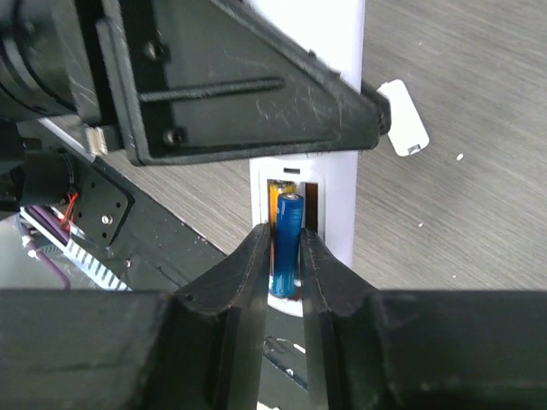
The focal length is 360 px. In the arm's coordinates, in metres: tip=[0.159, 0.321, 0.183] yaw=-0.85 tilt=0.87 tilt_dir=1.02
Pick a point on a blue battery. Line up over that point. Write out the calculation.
Blue battery: pixel (289, 233)
Spot straight below the gripper: (283, 235)
Gap right in the image ≈ 0.006 m
Gap up in the image ≈ 0.002 m
Image right, in the arm's axes = (cos(yaw), sin(yaw)) = (cos(-0.85), sin(-0.85)) = (0.660, -0.751)
Image up, in the arm's axes = (-sin(yaw), cos(yaw)) = (0.751, 0.660)
Move = gap right × image right + gap up × image up = 0.006 × (0.660, -0.751) + 0.002 × (0.751, 0.660) = (0.005, -0.003) m
Target = tip + move = (0.159, 0.321) + (0.005, -0.003) = (0.164, 0.318) m
Distance to move = √(0.005² + (-0.003)²) = 0.006 m
Lined up to begin with (within 0.02 m)? 0.006 < 0.02, so yes
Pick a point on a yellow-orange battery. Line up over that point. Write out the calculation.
Yellow-orange battery: pixel (277, 193)
Spot straight below the gripper: (283, 235)
Gap right in the image ≈ 0.000 m
Gap up in the image ≈ 0.018 m
Image right, in the arm's axes = (cos(yaw), sin(yaw)) = (cos(-0.85), sin(-0.85)) = (0.660, -0.751)
Image up, in the arm's axes = (-sin(yaw), cos(yaw)) = (0.751, 0.660)
Move = gap right × image right + gap up × image up = 0.000 × (0.660, -0.751) + 0.018 × (0.751, 0.660) = (0.014, 0.012) m
Target = tip + move = (0.159, 0.321) + (0.014, 0.012) = (0.173, 0.333) m
Distance to move = √(0.014² + 0.012²) = 0.018 m
Lined up to begin with (within 0.02 m)? 0.018 < 0.02, so yes
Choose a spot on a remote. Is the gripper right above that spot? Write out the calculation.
Remote: pixel (340, 193)
Spot straight below the gripper: (283, 235)
Gap right in the image ≈ 0.024 m
Gap up in the image ≈ 0.019 m
Image right, in the arm's axes = (cos(yaw), sin(yaw)) = (cos(-0.85), sin(-0.85)) = (0.660, -0.751)
Image up, in the arm's axes = (-sin(yaw), cos(yaw)) = (0.751, 0.660)
Move = gap right × image right + gap up × image up = 0.024 × (0.660, -0.751) + 0.019 × (0.751, 0.660) = (0.030, -0.005) m
Target = tip + move = (0.159, 0.321) + (0.030, -0.005) = (0.189, 0.316) m
Distance to move = √(0.030² + (-0.005)²) = 0.030 m
Lined up (within 0.02 m)? 0.030 ≥ 0.02, so no
